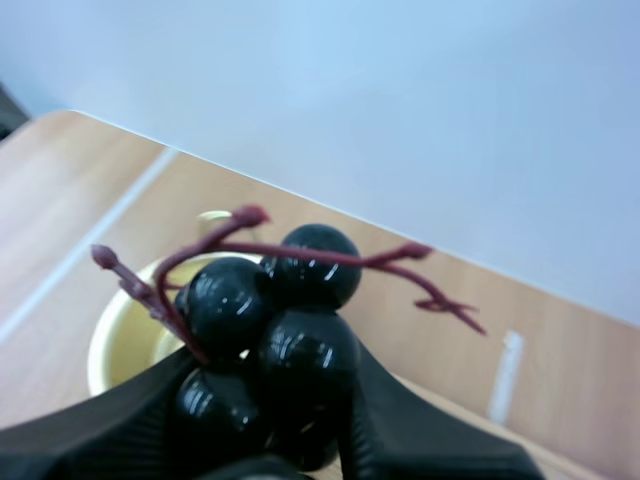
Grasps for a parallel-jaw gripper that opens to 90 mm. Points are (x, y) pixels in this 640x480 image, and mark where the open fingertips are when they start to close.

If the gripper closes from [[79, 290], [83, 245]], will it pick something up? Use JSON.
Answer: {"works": false, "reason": "misses"}

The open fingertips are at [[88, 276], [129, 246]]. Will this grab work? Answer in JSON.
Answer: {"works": true}

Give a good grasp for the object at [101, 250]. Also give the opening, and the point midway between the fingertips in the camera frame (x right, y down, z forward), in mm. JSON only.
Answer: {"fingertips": [[92, 274], [128, 251]], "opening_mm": 42, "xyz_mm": [-223, 20, 406]}

